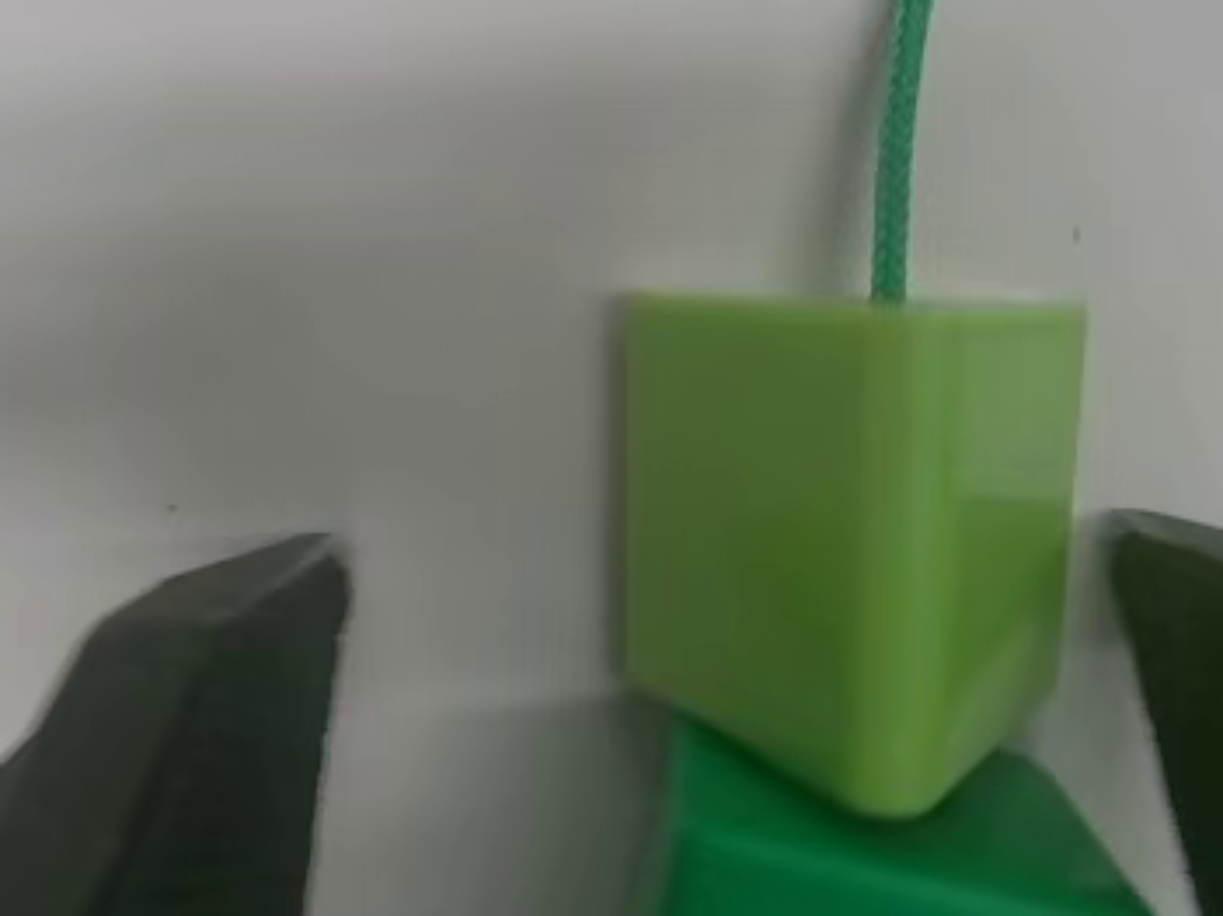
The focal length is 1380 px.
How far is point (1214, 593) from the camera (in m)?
0.086
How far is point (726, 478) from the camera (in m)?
0.089
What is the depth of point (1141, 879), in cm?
10.9
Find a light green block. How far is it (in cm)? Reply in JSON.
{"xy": [844, 464], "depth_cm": 8.0}
